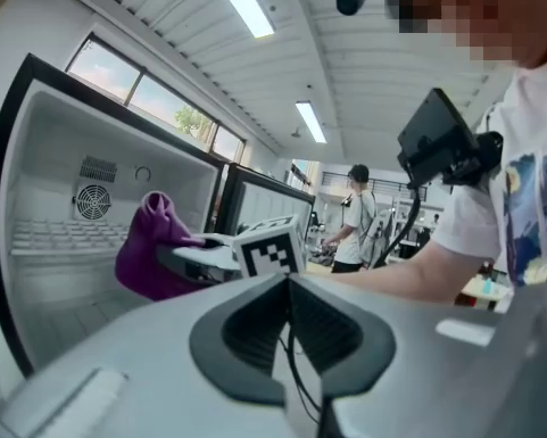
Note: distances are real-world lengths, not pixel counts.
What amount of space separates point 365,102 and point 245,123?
2418 mm

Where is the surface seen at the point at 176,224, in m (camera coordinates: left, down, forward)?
(0.133, 0.010, 0.221)

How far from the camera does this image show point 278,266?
0.192 metres

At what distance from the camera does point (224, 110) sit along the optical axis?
9.392ft

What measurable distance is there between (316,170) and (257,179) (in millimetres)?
4119

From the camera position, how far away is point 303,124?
3071 millimetres

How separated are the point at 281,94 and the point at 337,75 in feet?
3.326

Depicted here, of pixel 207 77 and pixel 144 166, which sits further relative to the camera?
pixel 207 77

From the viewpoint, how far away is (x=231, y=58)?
1.641 m

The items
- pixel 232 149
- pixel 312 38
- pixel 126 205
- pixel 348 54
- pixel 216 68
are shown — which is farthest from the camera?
pixel 232 149

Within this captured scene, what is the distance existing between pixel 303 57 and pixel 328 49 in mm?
330

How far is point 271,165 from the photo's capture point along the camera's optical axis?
4.405m

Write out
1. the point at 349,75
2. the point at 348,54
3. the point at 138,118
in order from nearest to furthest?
the point at 138,118 → the point at 348,54 → the point at 349,75

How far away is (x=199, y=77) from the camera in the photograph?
2.029 m

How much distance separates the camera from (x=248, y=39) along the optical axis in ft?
4.209

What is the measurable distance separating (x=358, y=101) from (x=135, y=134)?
2727mm

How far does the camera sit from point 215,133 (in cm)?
319.0

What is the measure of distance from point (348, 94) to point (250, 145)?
2522 millimetres

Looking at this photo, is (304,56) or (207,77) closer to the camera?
(304,56)

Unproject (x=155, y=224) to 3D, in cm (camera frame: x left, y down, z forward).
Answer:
(15.9, 1.1, 20.8)

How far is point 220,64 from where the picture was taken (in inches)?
69.96

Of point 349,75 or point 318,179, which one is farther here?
point 318,179

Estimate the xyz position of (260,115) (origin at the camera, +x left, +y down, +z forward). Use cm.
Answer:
(28.3, -212.8, 312.3)
